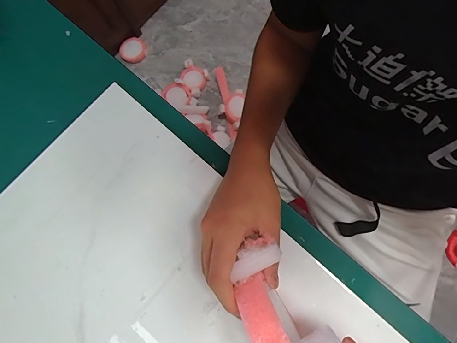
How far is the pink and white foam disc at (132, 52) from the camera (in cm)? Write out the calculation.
Edge pixels: (118, 50), (147, 50)
Real size ≈ 11.7 cm
Apparent size = 147 - 118 = 29 px
Focal length ≈ 310 px
Distance = focal length · real size / apparent size = 310 · 11.7 / 29 = 125.1 cm
